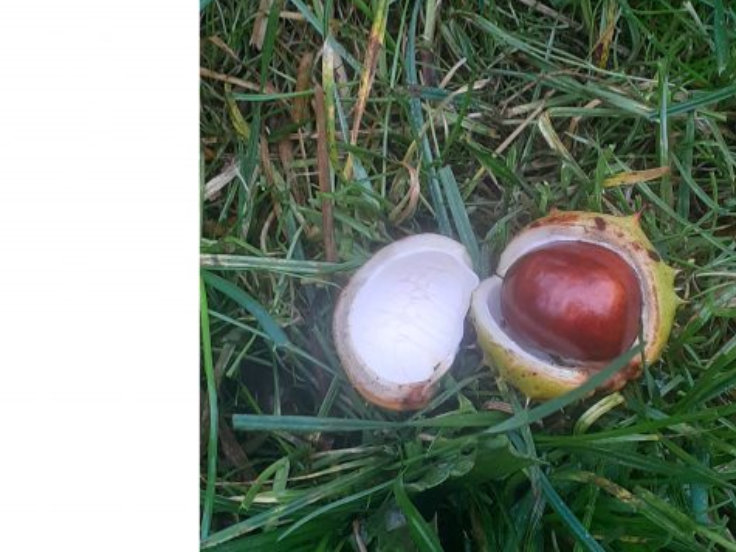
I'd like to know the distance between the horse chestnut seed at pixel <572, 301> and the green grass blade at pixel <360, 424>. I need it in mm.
58 millimetres
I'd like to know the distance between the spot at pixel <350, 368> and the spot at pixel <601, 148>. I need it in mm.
86 millimetres
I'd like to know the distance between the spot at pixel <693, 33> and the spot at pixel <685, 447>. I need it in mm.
106 millimetres
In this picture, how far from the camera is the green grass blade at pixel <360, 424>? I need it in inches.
12.2 inches
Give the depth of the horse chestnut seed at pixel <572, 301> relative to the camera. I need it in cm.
30.0 centimetres
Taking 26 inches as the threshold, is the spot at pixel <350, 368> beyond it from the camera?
no
